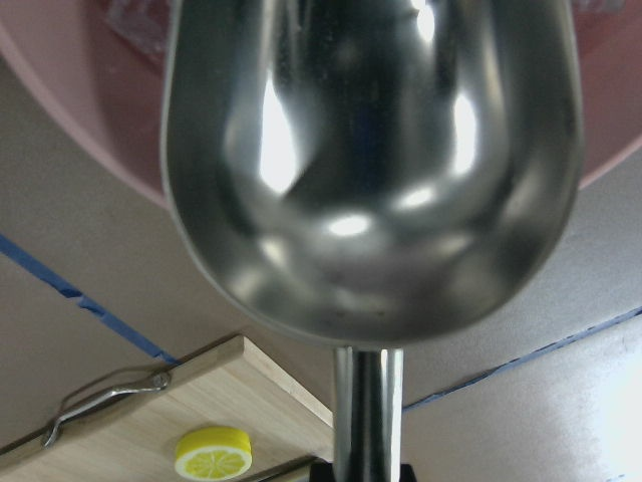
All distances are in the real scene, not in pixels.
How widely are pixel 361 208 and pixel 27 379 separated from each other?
0.303 m

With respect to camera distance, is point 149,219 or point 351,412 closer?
point 351,412

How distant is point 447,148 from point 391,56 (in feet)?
0.093

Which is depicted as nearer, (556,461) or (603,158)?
(603,158)

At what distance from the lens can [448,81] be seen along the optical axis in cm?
12.5

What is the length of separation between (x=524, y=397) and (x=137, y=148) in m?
0.434

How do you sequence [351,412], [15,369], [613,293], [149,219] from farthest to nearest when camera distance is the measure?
1. [613,293]
2. [15,369]
3. [149,219]
4. [351,412]

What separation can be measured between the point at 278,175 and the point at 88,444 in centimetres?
32.3

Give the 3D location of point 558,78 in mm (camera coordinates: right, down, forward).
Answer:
(68, -46, 133)

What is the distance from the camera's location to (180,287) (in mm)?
283

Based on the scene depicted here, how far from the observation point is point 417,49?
0.124 m

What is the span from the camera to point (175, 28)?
0.121 m

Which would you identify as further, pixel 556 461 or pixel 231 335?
pixel 556 461

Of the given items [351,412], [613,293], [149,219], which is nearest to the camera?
[351,412]

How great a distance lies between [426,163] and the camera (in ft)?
0.408

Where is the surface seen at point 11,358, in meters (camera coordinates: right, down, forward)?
(-0.201, 0.077, 0.299)

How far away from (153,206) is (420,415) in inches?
12.56

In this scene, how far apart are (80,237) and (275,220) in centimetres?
17.2

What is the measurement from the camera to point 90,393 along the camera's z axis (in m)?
0.334

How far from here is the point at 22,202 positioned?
0.754ft

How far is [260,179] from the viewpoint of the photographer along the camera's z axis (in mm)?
123

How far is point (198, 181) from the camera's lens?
0.123 m

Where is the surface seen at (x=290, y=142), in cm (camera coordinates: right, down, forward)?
(-0.8, -2.6, 12.2)
